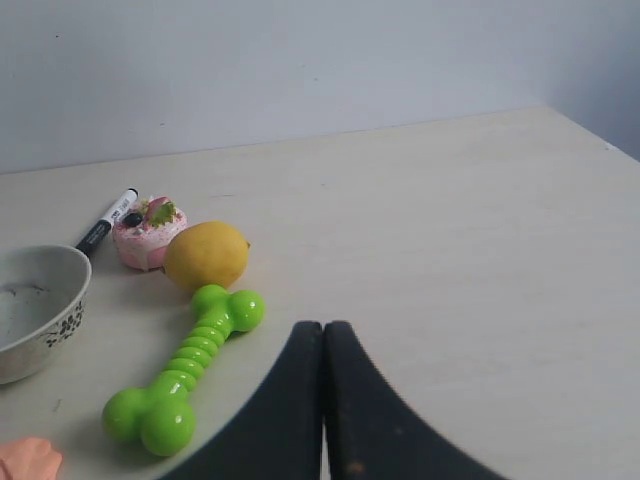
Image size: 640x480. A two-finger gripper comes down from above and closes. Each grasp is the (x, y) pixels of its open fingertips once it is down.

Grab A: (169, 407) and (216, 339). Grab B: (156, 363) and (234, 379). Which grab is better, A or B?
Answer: B

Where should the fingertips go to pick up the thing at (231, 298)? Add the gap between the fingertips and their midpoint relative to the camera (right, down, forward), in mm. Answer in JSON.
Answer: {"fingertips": [[161, 363], [231, 376]], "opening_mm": 54, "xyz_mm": [-84, 102, 341]}

